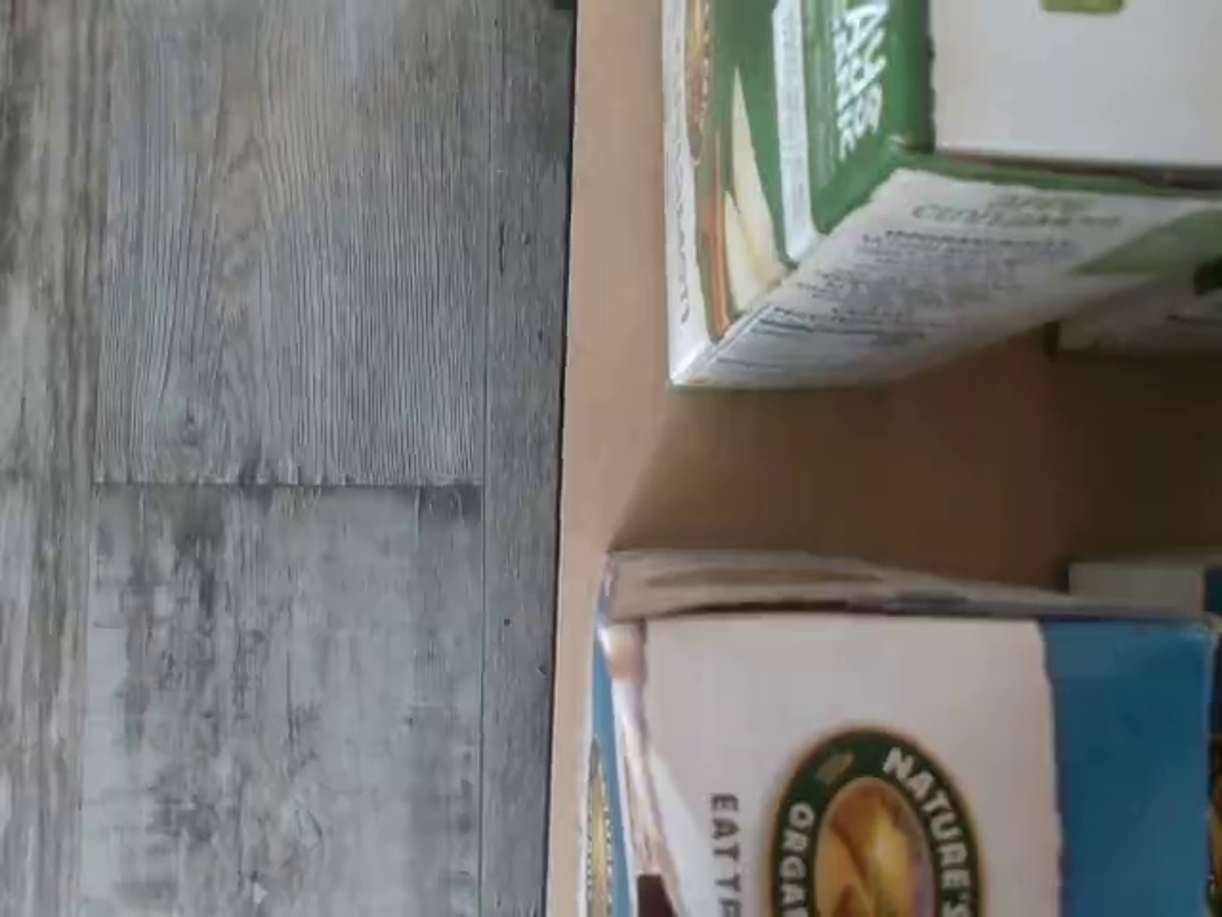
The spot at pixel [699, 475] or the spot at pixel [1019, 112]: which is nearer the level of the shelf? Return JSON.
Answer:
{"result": "spot at pixel [699, 475]"}
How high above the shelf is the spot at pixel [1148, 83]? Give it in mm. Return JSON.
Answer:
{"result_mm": 202}
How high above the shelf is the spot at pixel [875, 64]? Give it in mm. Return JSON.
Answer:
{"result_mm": 200}
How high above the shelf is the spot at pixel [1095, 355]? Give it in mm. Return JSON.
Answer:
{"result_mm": 0}
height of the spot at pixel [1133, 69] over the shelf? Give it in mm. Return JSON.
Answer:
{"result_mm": 202}
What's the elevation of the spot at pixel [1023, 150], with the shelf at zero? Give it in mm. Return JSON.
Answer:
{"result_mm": 203}
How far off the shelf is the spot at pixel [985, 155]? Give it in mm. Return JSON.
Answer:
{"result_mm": 203}
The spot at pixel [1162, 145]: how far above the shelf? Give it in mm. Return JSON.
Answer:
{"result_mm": 202}
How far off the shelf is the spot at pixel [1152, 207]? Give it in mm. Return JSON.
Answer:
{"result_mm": 193}
